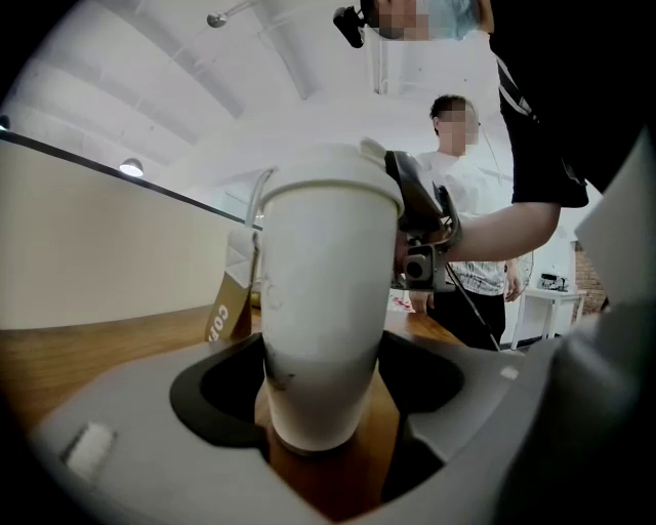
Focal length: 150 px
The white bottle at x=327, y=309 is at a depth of 60 millimetres.
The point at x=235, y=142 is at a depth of 2159 millimetres.
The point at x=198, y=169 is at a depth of 2427 millimetres.
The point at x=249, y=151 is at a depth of 2034 millimetres.
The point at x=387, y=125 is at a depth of 1533 millimetres.
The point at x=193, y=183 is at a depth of 2446 millimetres.
